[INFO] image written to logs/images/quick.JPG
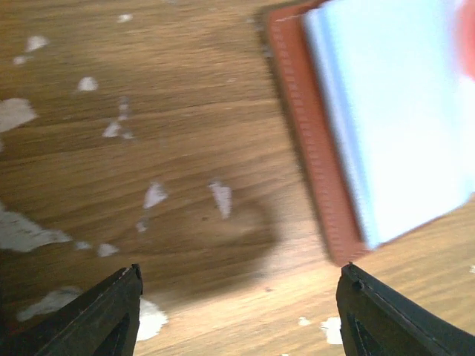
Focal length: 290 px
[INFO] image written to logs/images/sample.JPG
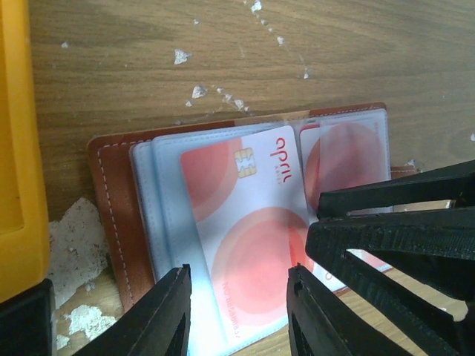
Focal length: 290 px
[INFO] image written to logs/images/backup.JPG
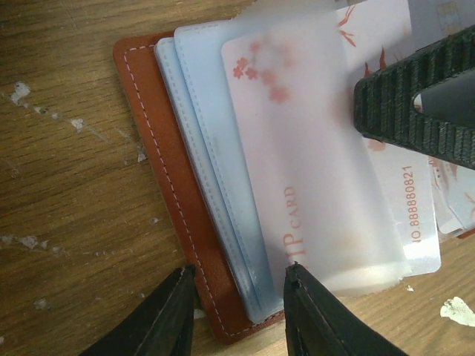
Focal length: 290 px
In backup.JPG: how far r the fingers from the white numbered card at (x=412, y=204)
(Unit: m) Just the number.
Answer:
0.062
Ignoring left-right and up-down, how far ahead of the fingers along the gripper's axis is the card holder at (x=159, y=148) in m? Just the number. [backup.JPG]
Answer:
0.016
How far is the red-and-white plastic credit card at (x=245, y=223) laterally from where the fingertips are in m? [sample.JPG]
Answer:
0.003 to the right
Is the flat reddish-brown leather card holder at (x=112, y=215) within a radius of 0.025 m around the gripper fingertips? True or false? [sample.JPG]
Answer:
False.
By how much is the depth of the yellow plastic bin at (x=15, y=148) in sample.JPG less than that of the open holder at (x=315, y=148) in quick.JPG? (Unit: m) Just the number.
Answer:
0.047
